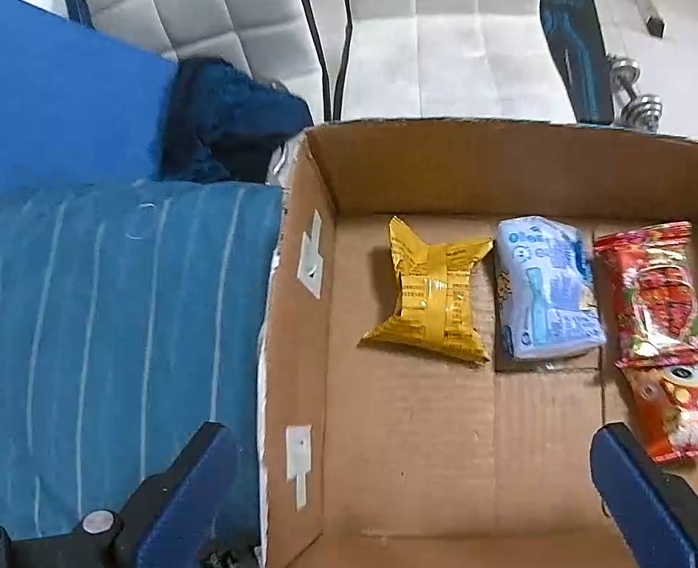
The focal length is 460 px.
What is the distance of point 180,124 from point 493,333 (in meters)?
0.640

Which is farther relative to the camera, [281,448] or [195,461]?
[281,448]

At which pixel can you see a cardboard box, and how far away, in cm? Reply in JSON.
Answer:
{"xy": [298, 353], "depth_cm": 27.2}

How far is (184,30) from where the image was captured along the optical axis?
0.703 meters

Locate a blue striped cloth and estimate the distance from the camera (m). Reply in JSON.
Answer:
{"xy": [76, 325], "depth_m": 0.368}

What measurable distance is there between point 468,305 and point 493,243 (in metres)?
0.061

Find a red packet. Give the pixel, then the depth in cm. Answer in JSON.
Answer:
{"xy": [655, 292], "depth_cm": 25.9}

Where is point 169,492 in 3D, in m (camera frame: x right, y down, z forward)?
(-0.039, 0.043, 0.083)

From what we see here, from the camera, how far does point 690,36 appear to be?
1196 millimetres

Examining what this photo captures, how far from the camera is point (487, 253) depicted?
334 mm

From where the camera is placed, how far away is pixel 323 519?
0.976ft

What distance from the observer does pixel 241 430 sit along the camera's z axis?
0.332m

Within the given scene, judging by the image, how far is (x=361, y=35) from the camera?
824 mm

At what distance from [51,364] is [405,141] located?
37.0cm

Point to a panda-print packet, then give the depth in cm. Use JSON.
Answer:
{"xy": [685, 406], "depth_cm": 22.7}

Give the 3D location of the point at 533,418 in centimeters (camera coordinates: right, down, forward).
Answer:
(13.3, 9.9, 30.0)

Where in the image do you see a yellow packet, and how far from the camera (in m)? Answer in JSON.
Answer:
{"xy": [430, 295], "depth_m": 0.302}

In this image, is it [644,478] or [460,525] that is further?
[460,525]

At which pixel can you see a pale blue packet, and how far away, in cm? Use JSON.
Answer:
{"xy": [545, 295], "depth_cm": 28.8}

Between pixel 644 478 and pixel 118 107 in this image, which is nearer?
pixel 644 478

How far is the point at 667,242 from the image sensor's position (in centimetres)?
26.6

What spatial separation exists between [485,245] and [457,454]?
15.2 centimetres

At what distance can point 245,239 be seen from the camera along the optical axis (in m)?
0.376
